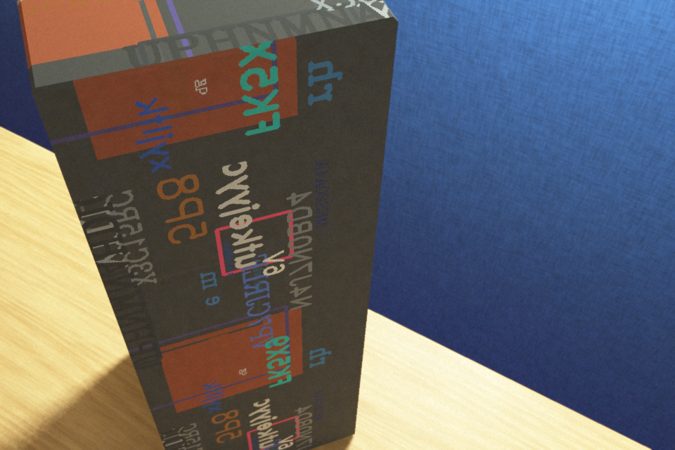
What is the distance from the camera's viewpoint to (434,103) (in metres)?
0.693

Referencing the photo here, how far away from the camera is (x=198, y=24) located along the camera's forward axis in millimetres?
147

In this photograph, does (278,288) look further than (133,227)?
Yes

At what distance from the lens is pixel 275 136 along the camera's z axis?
0.162 metres

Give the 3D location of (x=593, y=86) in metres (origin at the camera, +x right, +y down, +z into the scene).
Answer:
(0.205, -0.111, 0.594)

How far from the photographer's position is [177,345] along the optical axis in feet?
0.685

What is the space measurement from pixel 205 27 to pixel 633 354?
2.446 feet

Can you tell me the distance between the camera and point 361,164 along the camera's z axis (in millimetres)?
179

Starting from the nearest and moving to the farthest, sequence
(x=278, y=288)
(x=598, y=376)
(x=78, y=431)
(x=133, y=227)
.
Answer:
(x=133, y=227)
(x=278, y=288)
(x=78, y=431)
(x=598, y=376)

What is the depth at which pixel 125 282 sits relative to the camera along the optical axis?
18.1 centimetres

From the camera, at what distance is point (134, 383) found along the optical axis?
0.315 meters

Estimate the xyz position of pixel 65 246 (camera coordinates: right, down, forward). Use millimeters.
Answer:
(-132, 10, 360)

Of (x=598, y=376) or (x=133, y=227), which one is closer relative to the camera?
(x=133, y=227)

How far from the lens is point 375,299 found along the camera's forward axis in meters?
0.975

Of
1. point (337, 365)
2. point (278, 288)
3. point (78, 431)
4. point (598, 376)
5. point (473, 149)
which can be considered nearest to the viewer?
point (278, 288)

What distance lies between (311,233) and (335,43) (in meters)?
0.059

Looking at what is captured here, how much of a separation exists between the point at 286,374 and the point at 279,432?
0.137 feet

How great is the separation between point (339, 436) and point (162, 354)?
113 millimetres

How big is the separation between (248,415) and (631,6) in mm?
431

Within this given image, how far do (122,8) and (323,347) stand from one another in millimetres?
128

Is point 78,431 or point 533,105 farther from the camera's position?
point 533,105

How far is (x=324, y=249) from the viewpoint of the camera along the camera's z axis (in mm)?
199

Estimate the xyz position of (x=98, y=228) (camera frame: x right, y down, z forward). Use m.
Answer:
(-0.053, 0.001, 0.164)
